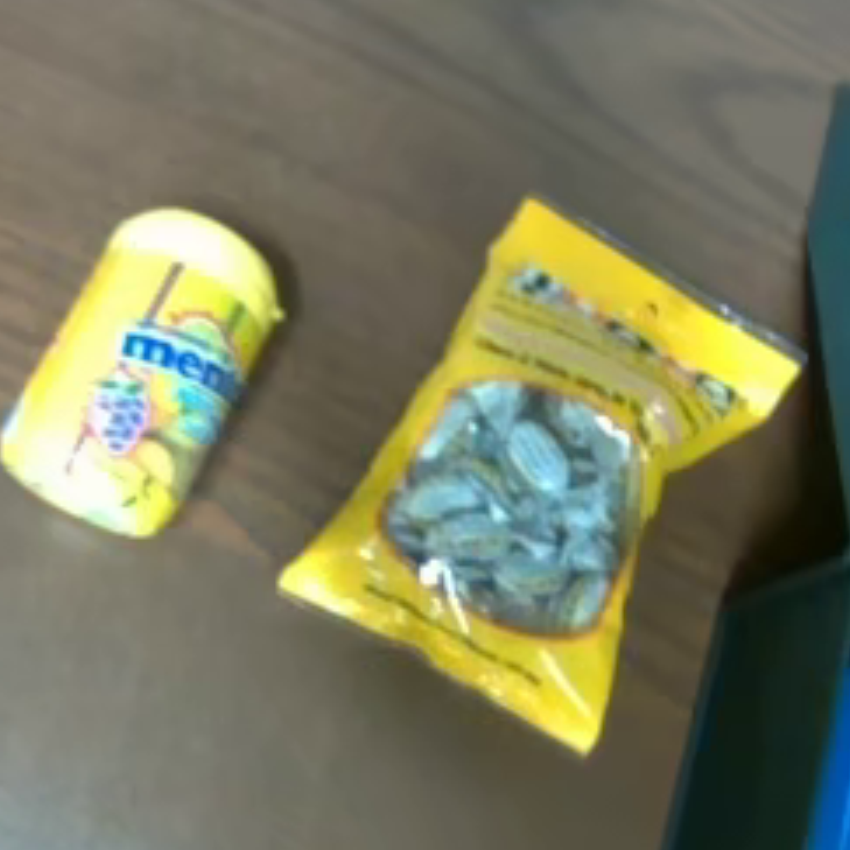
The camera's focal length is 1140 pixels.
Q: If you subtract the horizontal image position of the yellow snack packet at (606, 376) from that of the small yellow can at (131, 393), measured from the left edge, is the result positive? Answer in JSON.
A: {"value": "no"}
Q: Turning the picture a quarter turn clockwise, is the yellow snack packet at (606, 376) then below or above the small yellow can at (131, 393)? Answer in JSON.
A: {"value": "below"}
